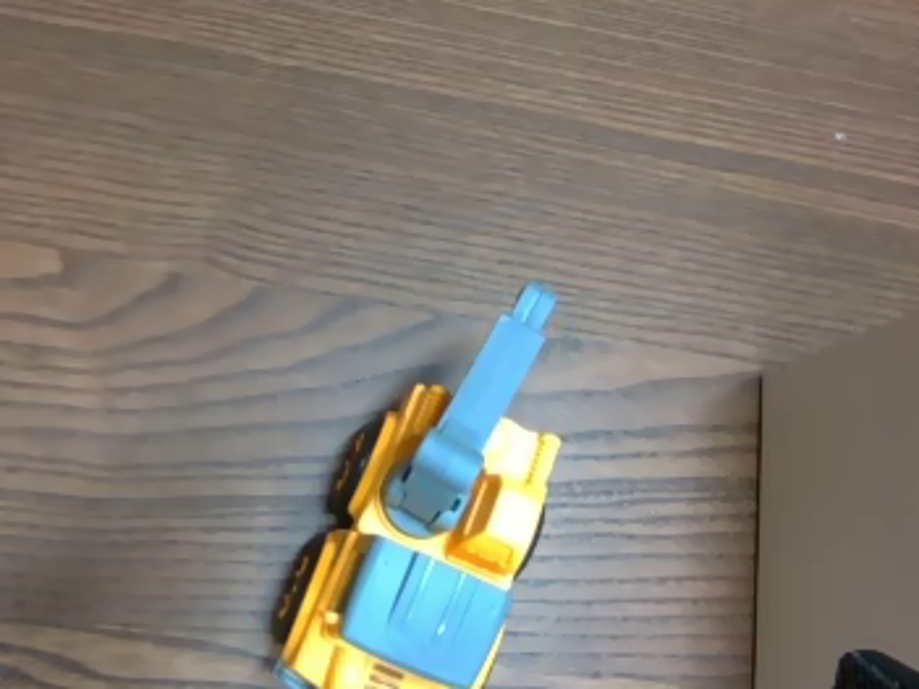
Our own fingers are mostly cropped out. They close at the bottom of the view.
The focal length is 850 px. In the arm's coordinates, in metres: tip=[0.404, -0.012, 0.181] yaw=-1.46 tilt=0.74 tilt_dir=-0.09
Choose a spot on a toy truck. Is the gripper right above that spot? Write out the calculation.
Toy truck: at (399, 588)
Where the gripper would land: (315, 638)
Gap right in the image ≈ 0.019 m
Gap up in the image ≈ 0.013 m
Image right, in the arm's axes = (cos(yaw), sin(yaw)) = (cos(-1.46), sin(-1.46)) = (0.111, -0.994)
Image up, in the arm's axes = (-sin(yaw), cos(yaw)) = (0.994, 0.111)
Move = gap right × image right + gap up × image up = 0.019 × (0.111, -0.994) + 0.013 × (0.994, 0.111) = (0.015, -0.017) m
New position = tip + move = (0.404, -0.012) + (0.015, -0.017) = (0.419, -0.029) m
Length of the move = √(0.015² + (-0.017)²) = 0.023 m
Lined up (within 0.02 m)? 0.023 ≥ 0.02, so no
